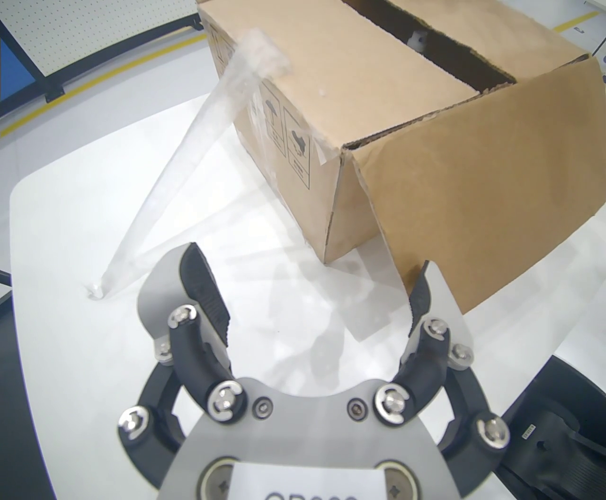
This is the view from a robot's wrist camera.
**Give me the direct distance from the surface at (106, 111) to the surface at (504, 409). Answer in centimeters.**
~209.9cm

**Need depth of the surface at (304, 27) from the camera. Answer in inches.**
Its depth is about 6.7in.

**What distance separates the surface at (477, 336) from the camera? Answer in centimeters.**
Close to 22.4cm.

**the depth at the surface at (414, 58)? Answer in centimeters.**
Close to 15.4cm.

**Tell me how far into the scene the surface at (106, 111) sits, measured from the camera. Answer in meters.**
Around 1.321m.

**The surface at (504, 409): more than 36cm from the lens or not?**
No

